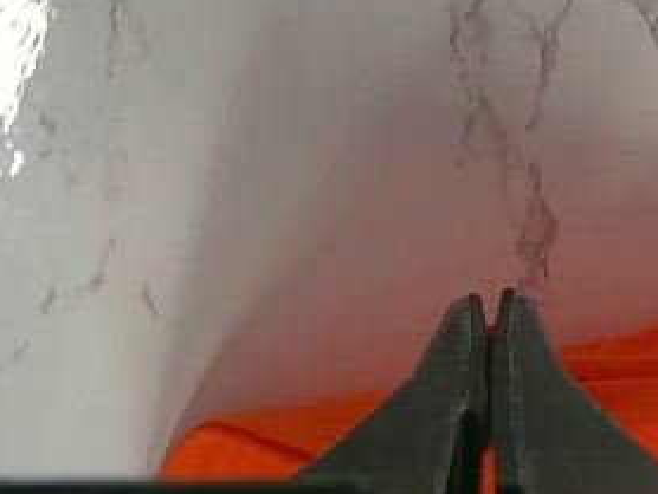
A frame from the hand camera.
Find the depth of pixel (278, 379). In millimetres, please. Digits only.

240

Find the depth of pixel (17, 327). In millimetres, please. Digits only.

225

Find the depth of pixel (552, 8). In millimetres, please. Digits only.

222

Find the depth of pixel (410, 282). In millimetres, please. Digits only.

238

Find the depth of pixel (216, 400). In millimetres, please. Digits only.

239

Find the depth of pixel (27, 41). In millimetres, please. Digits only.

206

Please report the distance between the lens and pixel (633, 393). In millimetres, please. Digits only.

248

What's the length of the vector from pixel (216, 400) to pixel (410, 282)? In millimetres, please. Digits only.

56

